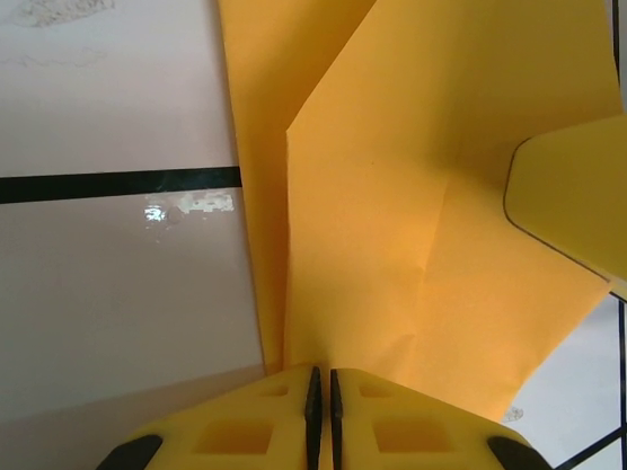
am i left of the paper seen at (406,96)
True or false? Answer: true
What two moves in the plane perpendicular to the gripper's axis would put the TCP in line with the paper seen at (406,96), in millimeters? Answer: right by 18, up by 54
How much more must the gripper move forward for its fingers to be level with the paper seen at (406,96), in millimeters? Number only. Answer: 35
